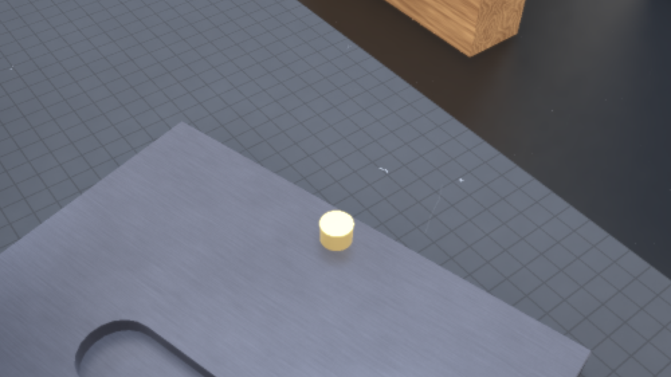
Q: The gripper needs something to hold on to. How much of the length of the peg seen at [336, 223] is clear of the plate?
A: 0.4 inches.
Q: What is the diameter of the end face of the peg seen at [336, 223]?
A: 0.5 inches.
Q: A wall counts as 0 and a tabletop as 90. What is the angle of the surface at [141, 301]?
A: 90 degrees.
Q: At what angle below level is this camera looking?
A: 46 degrees.
